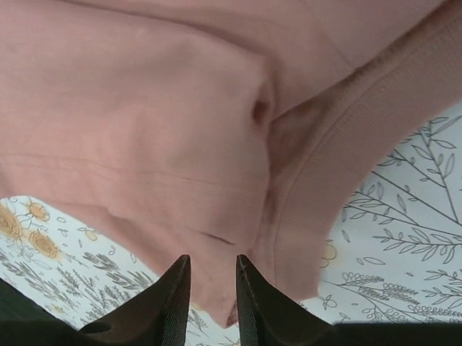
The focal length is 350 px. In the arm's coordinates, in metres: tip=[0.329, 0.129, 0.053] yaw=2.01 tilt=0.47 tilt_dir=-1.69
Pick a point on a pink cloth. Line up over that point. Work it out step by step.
Pink cloth: at (189, 126)
Where the gripper would land: (233, 229)
Gap right in the image ≈ -0.020 m
Gap up in the image ≈ 0.050 m
Image right, in the arm's axes = (cos(yaw), sin(yaw)) = (cos(2.01), sin(2.01)) = (-0.425, 0.905)
Image up, in the arm's axes = (-sin(yaw), cos(yaw)) = (-0.905, -0.425)
Move = gap right · image right + gap up · image up = -0.020 · (-0.425, 0.905) + 0.050 · (-0.905, -0.425) = (-0.037, -0.039) m
Goal = tip + move = (0.329, 0.129) + (-0.037, -0.039) = (0.292, 0.090) m
Length of the move = √((-0.037)² + (-0.039)²) = 0.054 m
Lined up before moving (within 0.02 m)? 0.054 ≥ 0.02, so no
